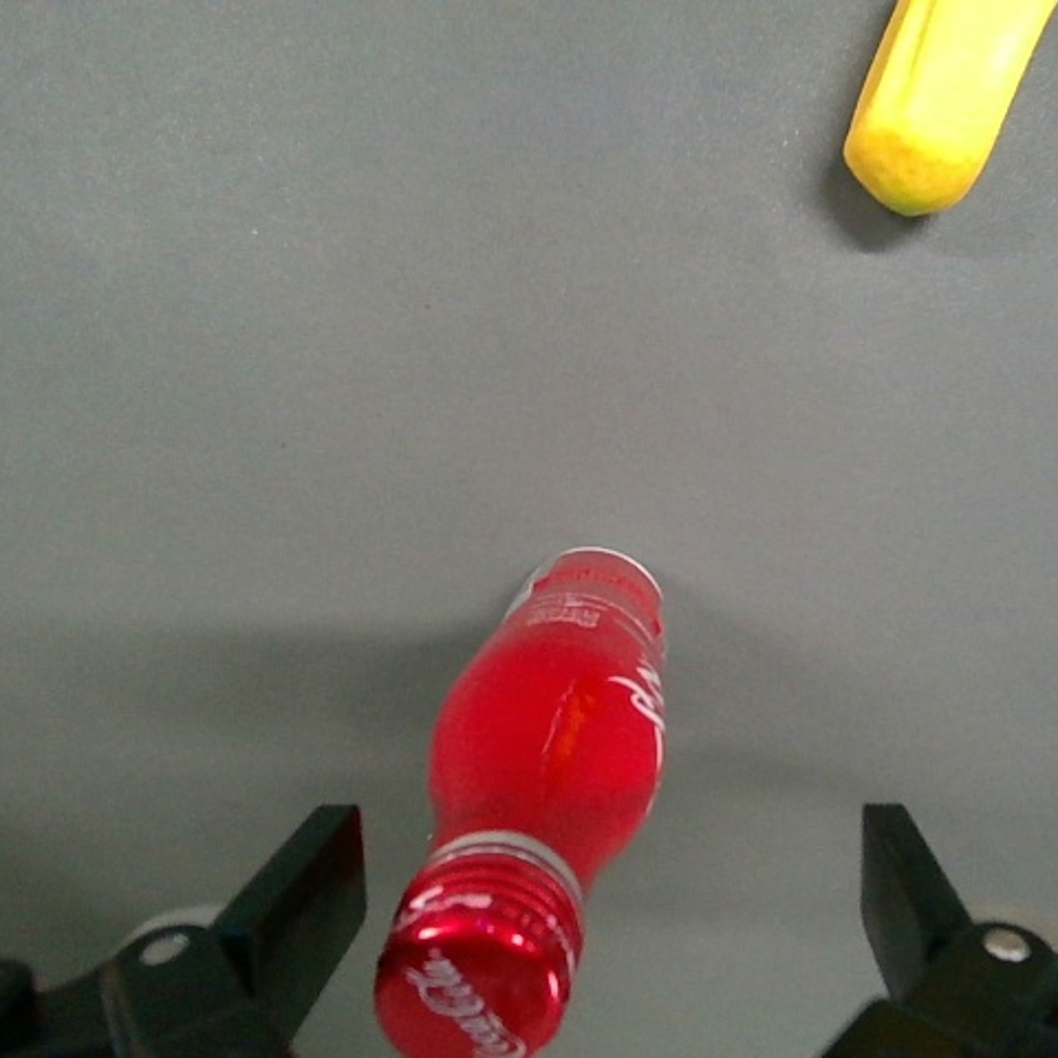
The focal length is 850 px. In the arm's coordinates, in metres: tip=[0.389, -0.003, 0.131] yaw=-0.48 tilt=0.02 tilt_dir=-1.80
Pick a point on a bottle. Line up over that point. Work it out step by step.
Bottle: pixel (538, 816)
Going straight down, the gripper lands at: (602, 822)
Gap right in the image ≈ -0.009 m
Gap up in the image ≈ 0.012 m
Image right, in the arm's axes = (cos(yaw), sin(yaw)) = (cos(-0.48), sin(-0.48)) = (0.887, -0.462)
Image up, in the arm's axes = (-sin(yaw), cos(yaw)) = (0.462, 0.887)
Move = gap right * image right + gap up * image up = -0.009 * (0.887, -0.462) + 0.012 * (0.462, 0.887) = (-0.002, 0.015) m
Target = tip + move = (0.389, -0.003) + (-0.002, 0.015) = (0.387, 0.012) m
Distance to move = sqrt((-0.002)^2 + 0.015^2) = 0.015 m
Lined up before the move (within 0.02 m)? 0.015 < 0.02, so yes
